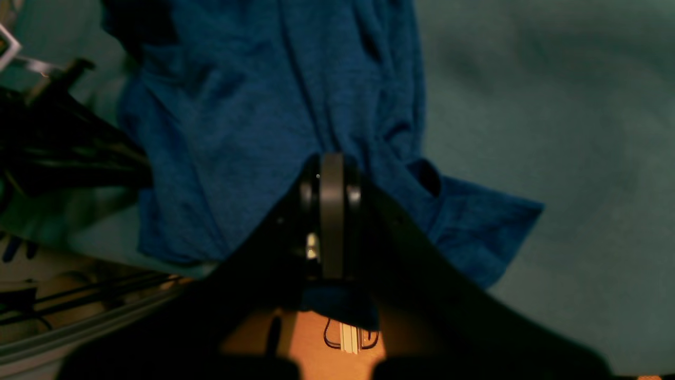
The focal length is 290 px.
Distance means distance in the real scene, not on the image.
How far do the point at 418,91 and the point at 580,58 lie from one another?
70 millimetres

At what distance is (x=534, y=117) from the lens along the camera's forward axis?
0.132m

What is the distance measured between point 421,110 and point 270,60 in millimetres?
107

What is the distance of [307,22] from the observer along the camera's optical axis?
17.8 centimetres

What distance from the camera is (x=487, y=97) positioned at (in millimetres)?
141

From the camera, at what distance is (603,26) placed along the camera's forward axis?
0.398ft

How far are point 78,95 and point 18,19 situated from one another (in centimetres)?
19.9

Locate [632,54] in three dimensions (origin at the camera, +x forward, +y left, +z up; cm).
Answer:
(11.8, -12.2, 5.6)

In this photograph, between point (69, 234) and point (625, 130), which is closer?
point (625, 130)

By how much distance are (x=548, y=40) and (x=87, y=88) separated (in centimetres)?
39.9

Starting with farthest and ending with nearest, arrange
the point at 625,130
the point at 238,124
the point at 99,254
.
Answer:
the point at 99,254, the point at 238,124, the point at 625,130

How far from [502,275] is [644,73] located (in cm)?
10.2

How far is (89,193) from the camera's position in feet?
0.973

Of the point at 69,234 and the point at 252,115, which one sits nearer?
the point at 252,115

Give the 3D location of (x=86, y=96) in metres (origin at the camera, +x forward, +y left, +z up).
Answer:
(0.300, 0.264, 0.098)

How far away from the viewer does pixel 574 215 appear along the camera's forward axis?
12.6 cm

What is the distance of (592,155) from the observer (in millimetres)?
124

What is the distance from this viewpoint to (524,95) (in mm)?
134

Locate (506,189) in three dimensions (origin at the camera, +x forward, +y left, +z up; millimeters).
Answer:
(136, -79, 1)

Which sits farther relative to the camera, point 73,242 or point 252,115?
point 73,242

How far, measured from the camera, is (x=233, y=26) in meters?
0.201

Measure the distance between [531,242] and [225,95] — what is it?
196mm

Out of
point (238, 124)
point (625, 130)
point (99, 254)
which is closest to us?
point (625, 130)
